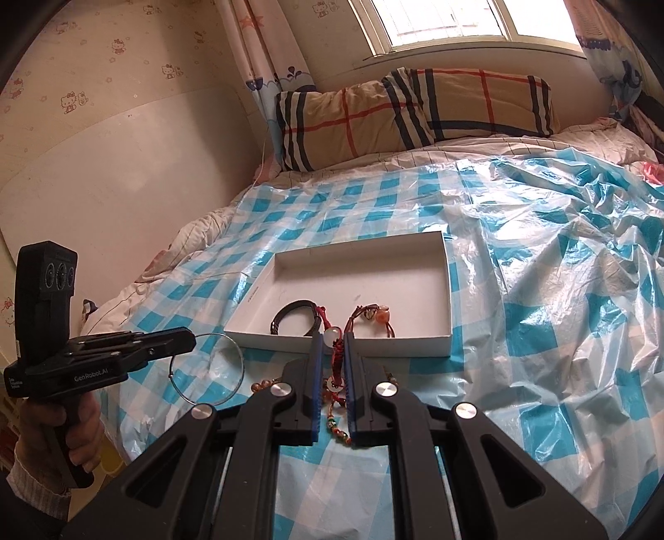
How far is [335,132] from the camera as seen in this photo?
890 millimetres

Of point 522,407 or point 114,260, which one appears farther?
point 114,260

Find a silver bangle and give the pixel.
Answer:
(208, 370)

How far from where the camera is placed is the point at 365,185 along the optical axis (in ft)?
2.403

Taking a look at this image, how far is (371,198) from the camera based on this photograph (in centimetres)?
64.3

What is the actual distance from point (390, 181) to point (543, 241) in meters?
0.507

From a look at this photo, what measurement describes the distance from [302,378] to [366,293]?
0.265m

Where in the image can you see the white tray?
(446, 287)

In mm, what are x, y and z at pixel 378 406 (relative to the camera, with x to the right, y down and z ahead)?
(15, 41, 74)

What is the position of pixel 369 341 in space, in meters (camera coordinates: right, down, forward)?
(0.036, 0.062, 0.246)

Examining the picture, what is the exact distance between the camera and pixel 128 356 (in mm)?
121

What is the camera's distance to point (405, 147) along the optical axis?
2.739ft

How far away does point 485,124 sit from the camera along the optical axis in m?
0.680

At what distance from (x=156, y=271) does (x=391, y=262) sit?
2.218ft

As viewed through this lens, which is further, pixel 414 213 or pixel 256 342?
pixel 414 213

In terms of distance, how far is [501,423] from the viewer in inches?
5.69

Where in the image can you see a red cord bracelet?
[337, 358]

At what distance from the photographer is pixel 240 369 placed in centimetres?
30.5

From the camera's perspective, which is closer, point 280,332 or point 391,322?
point 391,322

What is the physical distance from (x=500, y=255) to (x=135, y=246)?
102.5 cm
